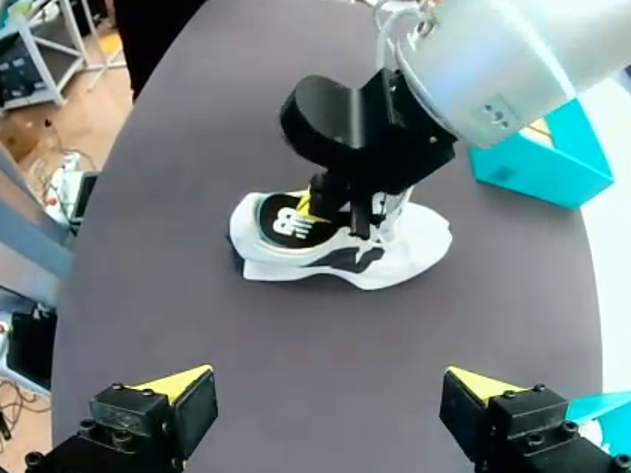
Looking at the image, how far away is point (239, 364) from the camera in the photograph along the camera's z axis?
14.06 inches

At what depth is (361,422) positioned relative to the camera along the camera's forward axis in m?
0.345

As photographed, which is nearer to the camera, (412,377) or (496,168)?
(412,377)

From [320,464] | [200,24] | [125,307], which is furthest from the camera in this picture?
[200,24]

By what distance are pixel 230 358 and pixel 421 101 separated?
1.120 feet

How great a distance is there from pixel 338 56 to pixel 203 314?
57.2 cm

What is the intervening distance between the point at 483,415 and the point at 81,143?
1.885 meters

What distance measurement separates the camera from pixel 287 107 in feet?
0.681

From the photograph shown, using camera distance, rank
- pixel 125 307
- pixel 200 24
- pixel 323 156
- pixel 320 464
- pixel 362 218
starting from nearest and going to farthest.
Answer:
pixel 323 156 < pixel 362 218 < pixel 320 464 < pixel 125 307 < pixel 200 24

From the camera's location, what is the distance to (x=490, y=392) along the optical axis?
79 millimetres

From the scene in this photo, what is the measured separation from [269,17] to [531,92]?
0.741 m

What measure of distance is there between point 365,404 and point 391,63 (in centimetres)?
66.4

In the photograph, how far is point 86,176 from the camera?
853 millimetres

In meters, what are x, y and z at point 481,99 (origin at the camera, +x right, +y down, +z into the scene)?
(0.088, -0.076, 0.143)

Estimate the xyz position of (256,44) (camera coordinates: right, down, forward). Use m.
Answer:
(-0.133, -0.423, 0.594)

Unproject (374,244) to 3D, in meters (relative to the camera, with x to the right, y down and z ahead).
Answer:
(0.066, 0.008, 0.346)

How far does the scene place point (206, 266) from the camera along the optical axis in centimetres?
40.0

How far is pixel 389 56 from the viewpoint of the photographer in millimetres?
631

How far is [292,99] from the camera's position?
0.204m

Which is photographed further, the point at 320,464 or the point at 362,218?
the point at 320,464

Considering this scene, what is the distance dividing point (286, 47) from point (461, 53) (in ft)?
1.903

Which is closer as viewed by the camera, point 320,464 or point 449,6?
point 449,6

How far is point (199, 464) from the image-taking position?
11.71 inches
